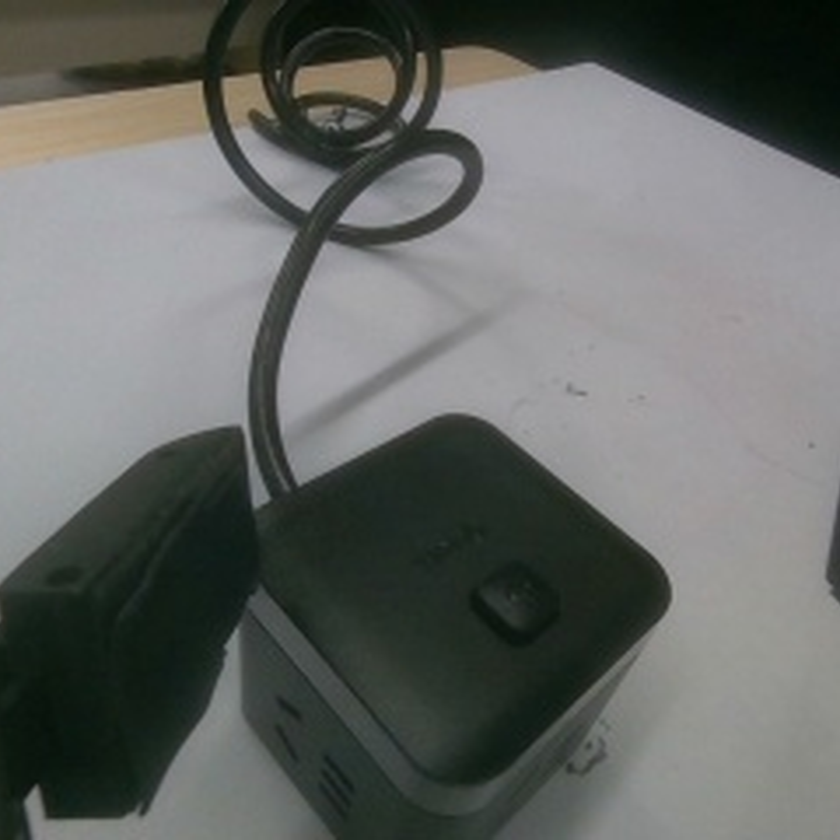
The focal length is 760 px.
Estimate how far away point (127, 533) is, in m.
0.07
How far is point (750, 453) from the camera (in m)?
0.26
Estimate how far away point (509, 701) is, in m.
0.11
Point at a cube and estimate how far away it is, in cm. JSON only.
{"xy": [463, 586], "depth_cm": 12.7}
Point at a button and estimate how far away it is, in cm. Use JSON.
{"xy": [516, 607], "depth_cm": 12.4}
